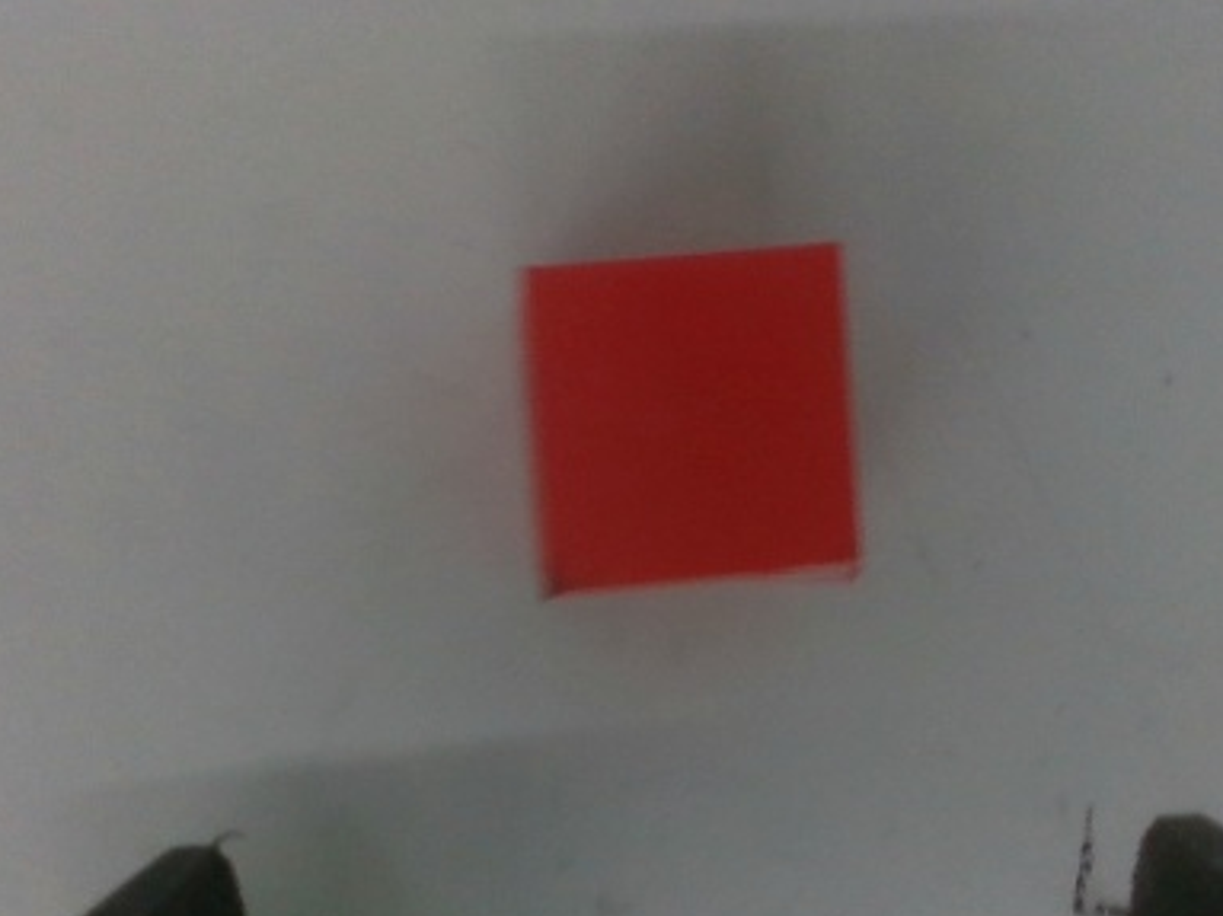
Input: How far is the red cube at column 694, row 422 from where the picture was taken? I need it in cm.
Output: That's 21.9 cm.
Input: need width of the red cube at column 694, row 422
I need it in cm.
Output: Best guess: 5.0 cm.
